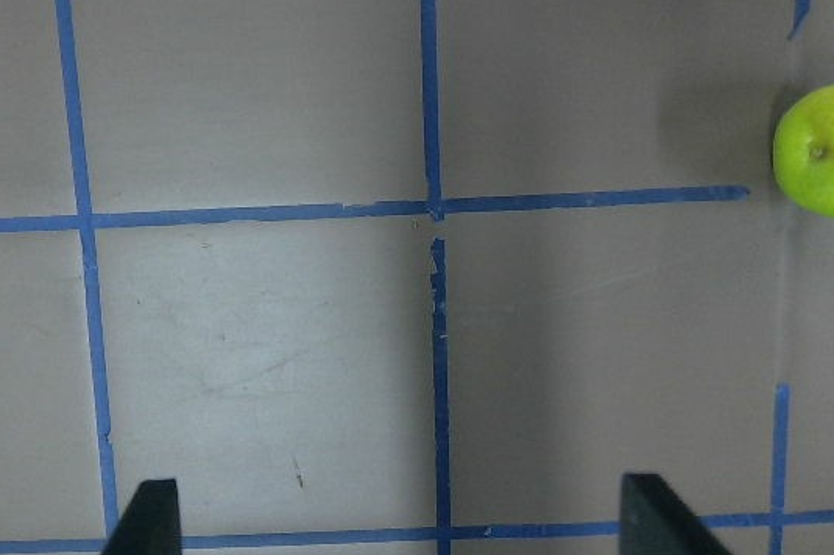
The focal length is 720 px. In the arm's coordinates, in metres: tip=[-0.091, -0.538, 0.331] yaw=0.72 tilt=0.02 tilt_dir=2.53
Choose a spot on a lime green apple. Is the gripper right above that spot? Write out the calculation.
Lime green apple: pixel (805, 134)
Spot straight below the gripper: (363, 267)
Offset right in the image ≈ 0.274 m
Offset up in the image ≈ 0.083 m
Image right, in the arm's axes = (cos(yaw), sin(yaw)) = (cos(0.72), sin(0.72)) = (0.752, 0.659)
Image up, in the arm's axes = (-sin(yaw), cos(yaw)) = (-0.659, 0.752)
Move = offset right × image right + offset up × image up = 0.274 × (0.752, 0.659) + 0.083 × (-0.659, 0.752) = (0.151, 0.243) m
Goal = tip + move = (-0.091, -0.538) + (0.151, 0.243) = (0.060, -0.295) m
Length of the move = √(0.151² + 0.243²) = 0.286 m
Lined up (within 0.02 m)? 0.286 ≥ 0.02, so no
